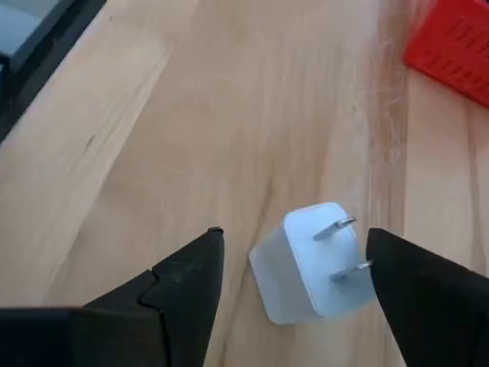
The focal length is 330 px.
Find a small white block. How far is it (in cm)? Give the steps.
Location: (296, 260)
Opposite edges: (290, 212), (326, 317)
Apparent size = √((326 - 290)² + (317 - 212)²) = 111 px
True size ≈ 3.2 cm
Distance from the camera = focal length · true size / apparent size = 330 · 3.2 / 111 = 9.5 cm
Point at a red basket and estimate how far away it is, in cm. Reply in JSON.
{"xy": [480, 47], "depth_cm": 18.5}
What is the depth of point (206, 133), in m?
0.157
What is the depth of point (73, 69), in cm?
15.4
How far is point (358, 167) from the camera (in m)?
0.169
